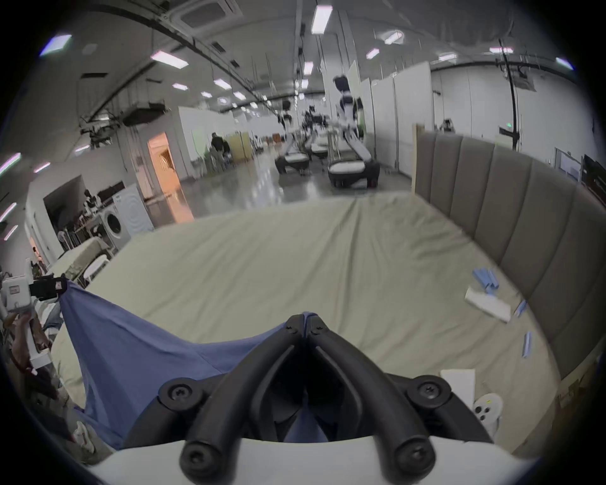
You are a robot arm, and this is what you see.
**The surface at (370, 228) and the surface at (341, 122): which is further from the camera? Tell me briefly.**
The surface at (341, 122), by depth.

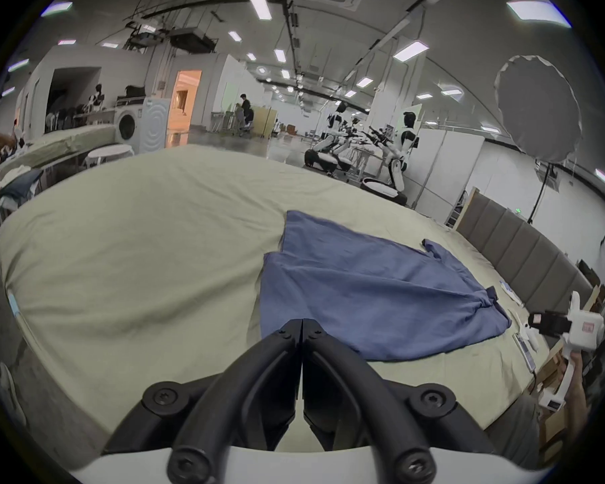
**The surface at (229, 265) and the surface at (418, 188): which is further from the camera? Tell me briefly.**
The surface at (418, 188), by depth.

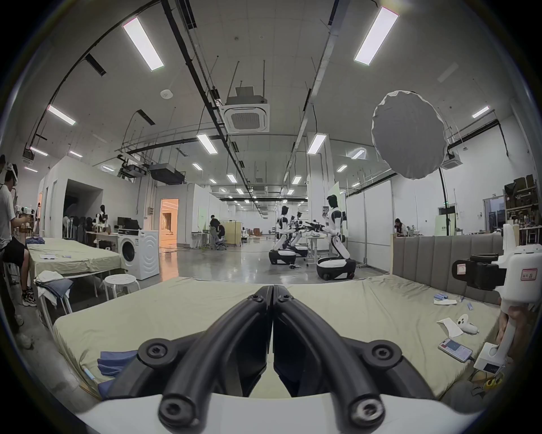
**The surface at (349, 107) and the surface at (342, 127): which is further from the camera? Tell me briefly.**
The surface at (342, 127), by depth.

